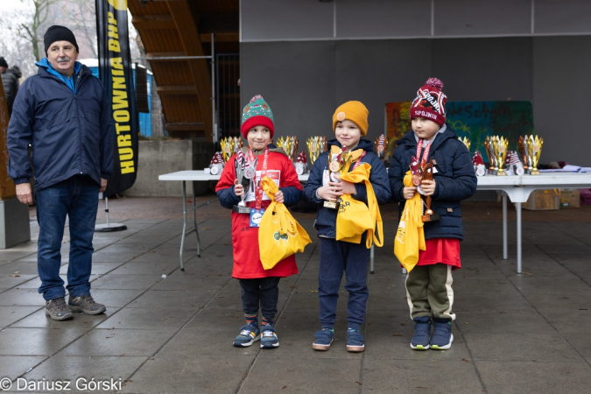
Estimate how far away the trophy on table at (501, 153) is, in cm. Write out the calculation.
Opposite edges: (500, 136), (500, 175)
Physical span ≈ 38.1 cm
Span in the image = 175 − 136 = 39 px
Focal length ≈ 690 px
Distance = focal length × physical span ÷ span in the image = 690 × 38.1 ÷ 39 = 674.1 cm
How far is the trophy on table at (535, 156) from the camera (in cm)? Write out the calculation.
Opposite edges: (536, 134), (534, 174)
Physical span ≈ 38.8 cm
Span in the image = √((536 − 534)² + (174 − 134)²) = 40 px
Distance = focal length × physical span ÷ span in the image = 690 × 38.8 ÷ 40 = 669.3 cm
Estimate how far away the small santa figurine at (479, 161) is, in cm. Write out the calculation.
Opposite edges: (475, 150), (482, 176)
Physical span ≈ 25.4 cm
Span in the image = √((482 − 475)² + (176 − 150)²) = 27 px
Distance = focal length × physical span ÷ span in the image = 690 × 25.4 ÷ 27 = 649.1 cm
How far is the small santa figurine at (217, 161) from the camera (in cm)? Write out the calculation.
Opposite edges: (220, 151), (213, 175)
Physical span ≈ 25.6 cm
Span in the image = √((220 − 213)² + (175 − 151)²) = 25 px
Distance = focal length × physical span ÷ span in the image = 690 × 25.6 ÷ 25 = 706.6 cm
